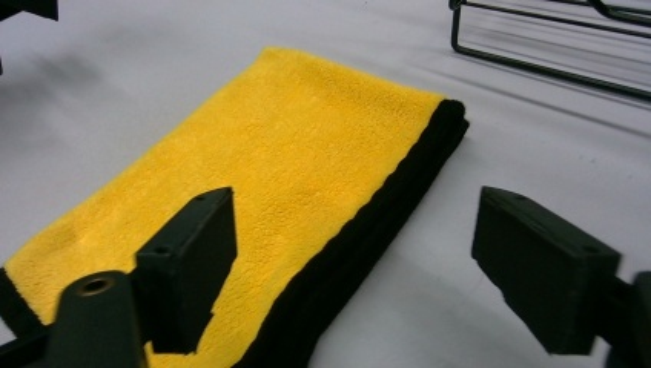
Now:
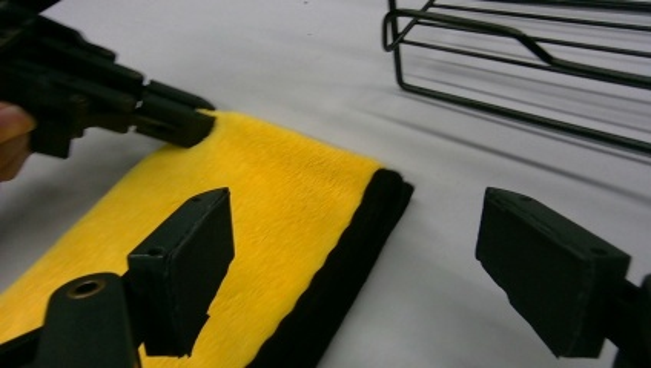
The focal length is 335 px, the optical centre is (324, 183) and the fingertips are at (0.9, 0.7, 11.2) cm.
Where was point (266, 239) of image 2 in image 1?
[340, 154]
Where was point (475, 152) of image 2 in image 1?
[522, 104]
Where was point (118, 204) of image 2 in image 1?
[198, 126]
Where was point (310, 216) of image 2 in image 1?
[379, 138]
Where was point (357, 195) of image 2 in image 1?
[424, 121]
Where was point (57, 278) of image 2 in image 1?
[147, 180]
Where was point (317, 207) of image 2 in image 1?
[385, 131]
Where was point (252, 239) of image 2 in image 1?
[326, 154]
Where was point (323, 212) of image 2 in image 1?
[391, 135]
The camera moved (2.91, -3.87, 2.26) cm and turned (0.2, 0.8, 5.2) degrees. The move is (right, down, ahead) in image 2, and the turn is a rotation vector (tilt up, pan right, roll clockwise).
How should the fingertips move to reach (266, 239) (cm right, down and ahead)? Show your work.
In image 1: (340, 154)
Lens distortion: small
Without the rotation = (340, 154) rotated by (-0.2, -0.8, -5.2) degrees = (333, 154)
Disparity in y = 154 - 239 = -85 px
Pixels from centre = 154 - 183 = -29 px
Depth = (focal length * move down - pixels from centre * move ahead) / disparity = (335 * (-3.87) - (-29) * 2.26) / (-85) = (-1296.45 - (-65.54)) / (-85) = -1230.91 / (-85) = 14.5 cm
Right of the camera = (x - centre x) * depth / focal length = (266 - 324) * 14.5 / 335 = -2.5 cm
Down from the camera = (y - centre y) * depth / focal length = (239 - 183) * 14.5 / 335 = 2.4 cm
Offset = (right, down, depth) - fingertips = (-2.5, 2.4, 14.5) - (0.9, 0.7, 11.2) = (-3.4, 1.7, 3.3) cm
Would the fingertips close on that exact spot? no
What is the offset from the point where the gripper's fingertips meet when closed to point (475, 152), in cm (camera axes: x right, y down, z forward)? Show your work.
In image 1: (522, 104)
Lens distortion: small
Without the rotation = (522, 104) rotated by (-0.2, -0.8, -5.2) degrees = (508, 89)
Disparity in y = 89 - 152 = -63 px
Pixels from centre = 89 - 183 = -94 px
Depth = (focal length * move down - pixels from centre * move ahead) / disparity = (335 * (-3.87) - (-94) * 2.26) / (-63) = (-1296.45 - (-212.44)) / (-63) = -1084.01 / (-63) = 17.2 cm
Right of the camera = (x - centre x) * depth / focal length = (475 - 324) * 17.2 / 335 = 7.8 cm
Down from the camera = (y - centre y) * depth / focal length = (152 - 183) * 17.2 / 335 = -1.6 cm
Offset = (right, down, depth) - fingertips = (7.8, -1.6, 17.2) - (0.9, 0.7, 11.2) = (6.9, -2.3, 6.0) cm
Would the fingertips close on that exact spot? no
